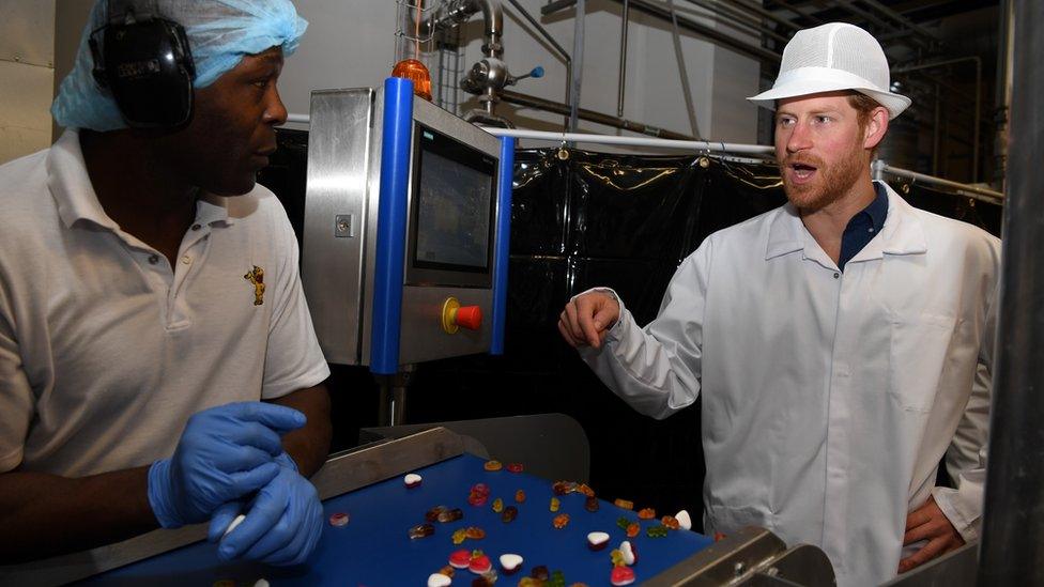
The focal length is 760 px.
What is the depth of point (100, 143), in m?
0.836
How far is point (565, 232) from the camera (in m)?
1.729
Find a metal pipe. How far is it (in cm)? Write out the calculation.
Position in the image: (633, 140)
Opposite edges: (484, 129), (774, 151)
Size in pixels = √((774 - 484)² + (151 - 129)²) = 291 px
Physical size ≈ 64.2 cm
Depth = focal length · physical size / size in pixels = 760 · 64.2 / 291 = 167.7 cm
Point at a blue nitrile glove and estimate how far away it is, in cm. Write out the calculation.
Position in the image: (219, 460)
Opposite edges: (152, 510), (290, 407)
Size in pixels = √((290 - 152)² + (510 - 407)²) = 172 px
Physical size ≈ 15.7 cm
Depth = focal length · physical size / size in pixels = 760 · 15.7 / 172 = 69.4 cm
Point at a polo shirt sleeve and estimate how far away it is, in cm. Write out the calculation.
Position in the image: (289, 324)
Opposite edges: (274, 198), (293, 390)
Size in pixels = √((293 - 274)² + (390 - 198)²) = 193 px
Physical size ≈ 25.6 cm
Depth = focal length · physical size / size in pixels = 760 · 25.6 / 193 = 100.8 cm
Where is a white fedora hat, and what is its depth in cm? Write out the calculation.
Position in the image: (834, 67)
Opposite edges: (781, 65), (886, 70)
Size in pixels = √((886 - 781)² + (70 - 65)²) = 105 px
Physical size ≈ 15.8 cm
Depth = focal length · physical size / size in pixels = 760 · 15.8 / 105 = 114.4 cm
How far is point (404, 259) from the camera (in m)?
1.112
